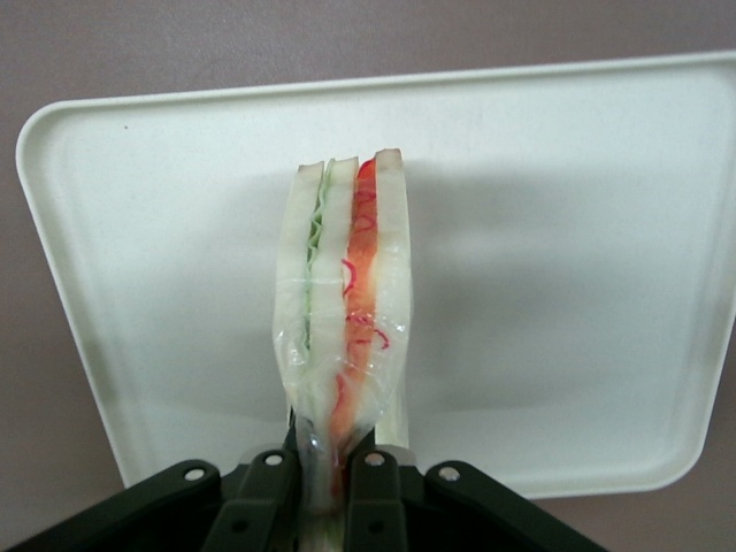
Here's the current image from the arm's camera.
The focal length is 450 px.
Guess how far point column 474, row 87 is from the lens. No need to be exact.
9 in.

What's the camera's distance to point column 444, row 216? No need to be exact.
9 in.

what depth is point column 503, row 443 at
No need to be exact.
12 in.

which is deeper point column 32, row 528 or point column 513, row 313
Point column 32, row 528.

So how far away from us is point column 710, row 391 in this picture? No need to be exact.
11 in.

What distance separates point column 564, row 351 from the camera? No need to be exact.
11 in.

